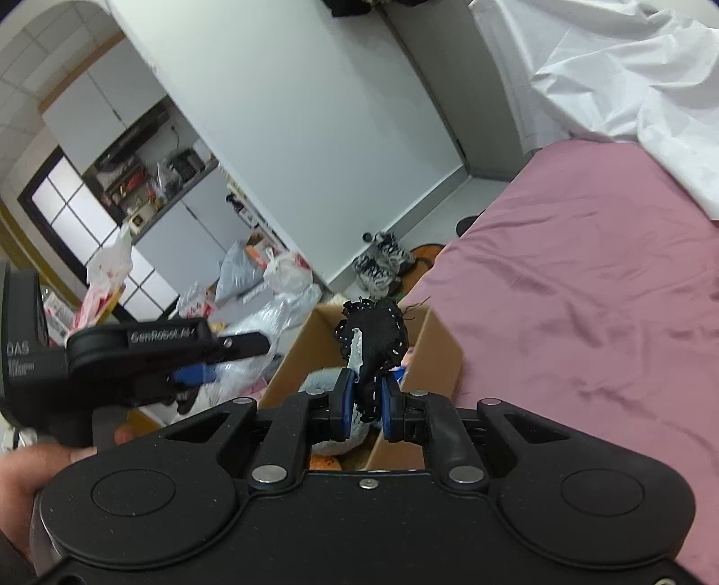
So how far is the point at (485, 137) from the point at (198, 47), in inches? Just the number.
49.3
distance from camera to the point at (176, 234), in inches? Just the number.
81.2
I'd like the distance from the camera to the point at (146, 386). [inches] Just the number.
7.0
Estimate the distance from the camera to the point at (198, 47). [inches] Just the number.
34.1
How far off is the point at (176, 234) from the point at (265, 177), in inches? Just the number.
51.6
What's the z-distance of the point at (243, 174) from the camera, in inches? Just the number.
44.8
